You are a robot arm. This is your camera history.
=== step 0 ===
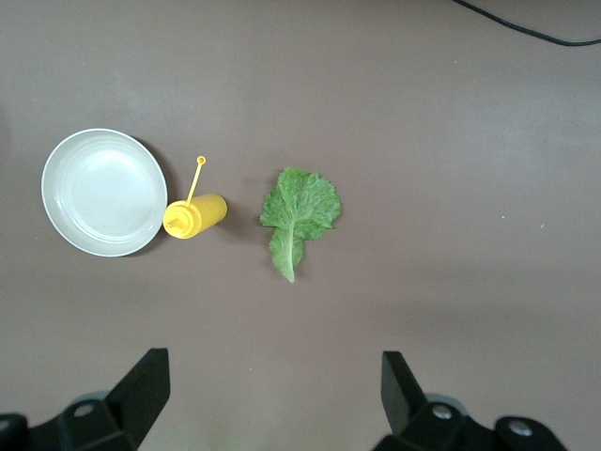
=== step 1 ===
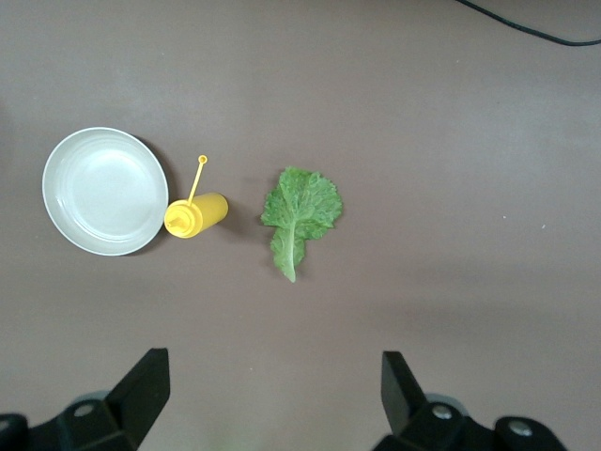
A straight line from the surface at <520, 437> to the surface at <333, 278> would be 50.8 cm long.
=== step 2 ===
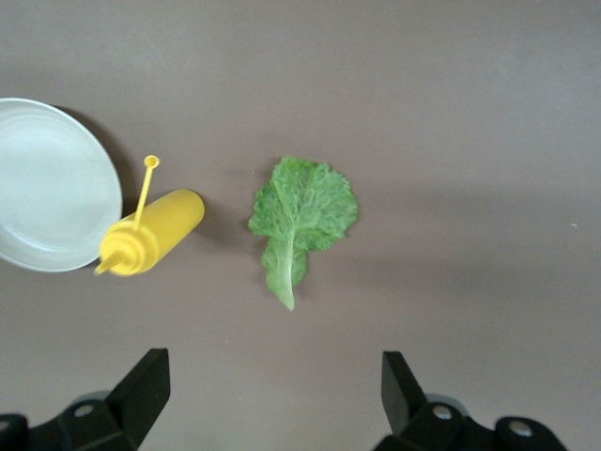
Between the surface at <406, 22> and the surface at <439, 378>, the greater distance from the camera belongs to the surface at <439, 378>.
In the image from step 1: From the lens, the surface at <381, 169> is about 56.8 cm away.
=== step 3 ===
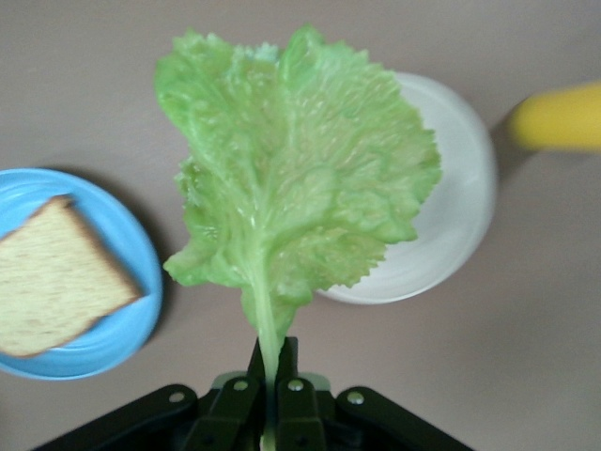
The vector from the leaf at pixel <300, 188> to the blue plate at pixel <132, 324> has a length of 28.3 cm.
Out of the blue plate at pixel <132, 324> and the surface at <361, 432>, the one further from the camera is the blue plate at pixel <132, 324>.
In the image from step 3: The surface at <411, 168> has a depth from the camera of 14.0 cm.
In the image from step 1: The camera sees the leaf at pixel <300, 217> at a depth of 55.9 cm.
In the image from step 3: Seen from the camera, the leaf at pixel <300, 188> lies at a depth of 13.7 cm.
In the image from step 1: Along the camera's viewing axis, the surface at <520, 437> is 9.2 cm out.
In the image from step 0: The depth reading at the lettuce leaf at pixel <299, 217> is 55.9 cm.
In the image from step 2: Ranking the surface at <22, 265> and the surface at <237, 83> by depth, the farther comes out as the surface at <22, 265>.
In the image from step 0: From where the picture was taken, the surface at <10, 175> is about 58.5 cm away.
